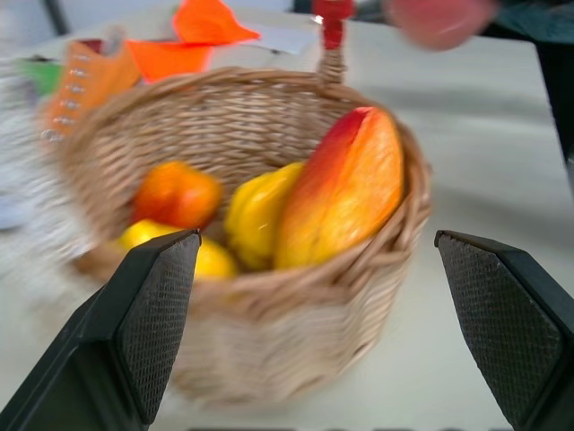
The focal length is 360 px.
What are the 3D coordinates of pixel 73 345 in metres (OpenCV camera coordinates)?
(-0.034, 0.021, 0.056)

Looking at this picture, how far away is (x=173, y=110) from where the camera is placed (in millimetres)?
252

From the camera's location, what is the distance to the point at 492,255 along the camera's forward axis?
7.6 centimetres

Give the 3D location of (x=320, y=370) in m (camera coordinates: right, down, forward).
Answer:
(0.017, 0.080, 0.184)

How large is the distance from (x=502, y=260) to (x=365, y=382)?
150mm

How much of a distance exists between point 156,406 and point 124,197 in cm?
19.1

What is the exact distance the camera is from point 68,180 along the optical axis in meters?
0.185

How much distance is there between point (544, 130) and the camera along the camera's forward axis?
409 millimetres

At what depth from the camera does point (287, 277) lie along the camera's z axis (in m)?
0.126

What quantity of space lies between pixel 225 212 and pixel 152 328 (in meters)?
0.210

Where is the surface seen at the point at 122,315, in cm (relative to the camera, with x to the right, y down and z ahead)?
(-2.9, 1.7, 6.1)

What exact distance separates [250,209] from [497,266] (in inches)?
6.42

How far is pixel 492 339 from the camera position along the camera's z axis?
76 mm

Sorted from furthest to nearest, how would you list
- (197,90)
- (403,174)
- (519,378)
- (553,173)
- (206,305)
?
(553,173)
(197,90)
(403,174)
(206,305)
(519,378)

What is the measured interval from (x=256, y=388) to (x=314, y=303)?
0.074 meters

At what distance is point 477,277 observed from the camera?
0.271ft

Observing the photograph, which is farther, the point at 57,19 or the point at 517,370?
the point at 57,19

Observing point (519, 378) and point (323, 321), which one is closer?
point (519, 378)

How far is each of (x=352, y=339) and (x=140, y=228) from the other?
0.137m

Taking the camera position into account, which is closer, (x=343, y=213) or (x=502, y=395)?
(x=502, y=395)

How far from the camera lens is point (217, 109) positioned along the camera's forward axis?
0.266 m

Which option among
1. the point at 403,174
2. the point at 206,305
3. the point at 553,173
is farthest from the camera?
the point at 553,173

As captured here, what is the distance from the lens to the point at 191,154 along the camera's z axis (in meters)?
0.279
